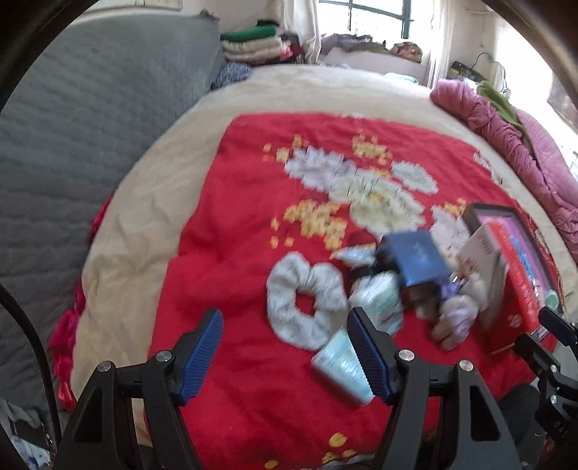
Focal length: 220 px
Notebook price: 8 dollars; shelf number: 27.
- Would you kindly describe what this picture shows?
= The picture shows black gripper jaws above a bed with a red floral cover, on which several small items are gathered.
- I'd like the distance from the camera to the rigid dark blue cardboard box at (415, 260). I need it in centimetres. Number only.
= 23
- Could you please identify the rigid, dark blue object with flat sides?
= It is a small dark blue box.
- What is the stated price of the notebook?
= The stated price of the notebook is 8 dollars.
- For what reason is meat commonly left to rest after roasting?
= Resting allows the juices to redistribute, so the meat remains moist when it is carved.
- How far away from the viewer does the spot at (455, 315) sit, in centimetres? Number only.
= 20
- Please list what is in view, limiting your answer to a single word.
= Bedding
